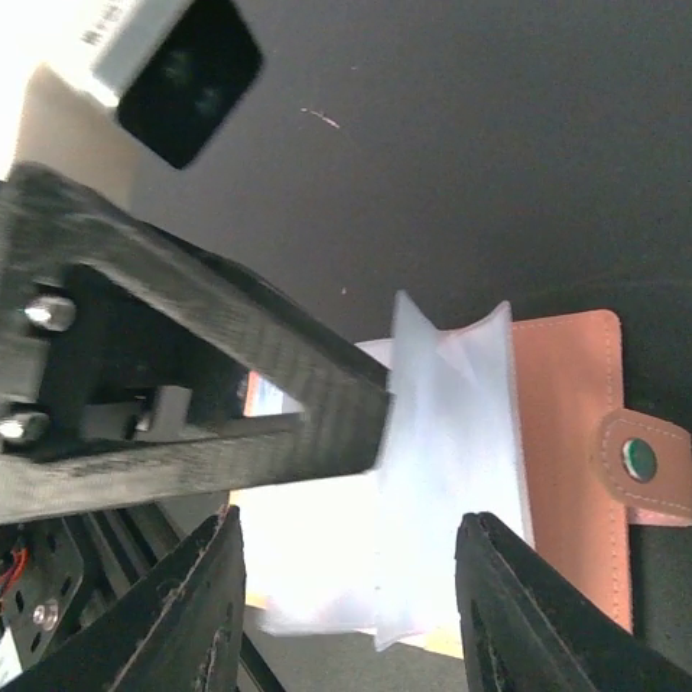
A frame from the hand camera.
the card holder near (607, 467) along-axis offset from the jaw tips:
1.1 in.
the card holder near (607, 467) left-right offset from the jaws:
Right by 2.2 in.
